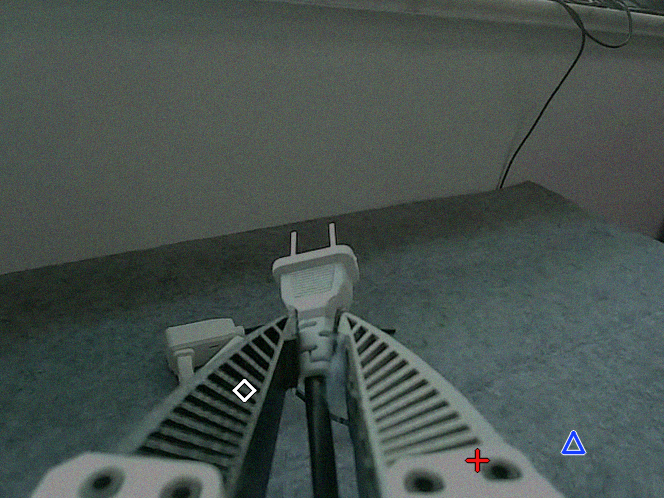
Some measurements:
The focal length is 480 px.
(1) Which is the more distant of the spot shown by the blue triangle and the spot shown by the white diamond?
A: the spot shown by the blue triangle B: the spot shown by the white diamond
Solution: A
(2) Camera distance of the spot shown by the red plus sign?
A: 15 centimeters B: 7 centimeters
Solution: B
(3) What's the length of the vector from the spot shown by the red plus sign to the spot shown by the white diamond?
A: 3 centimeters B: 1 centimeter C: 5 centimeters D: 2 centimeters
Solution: C
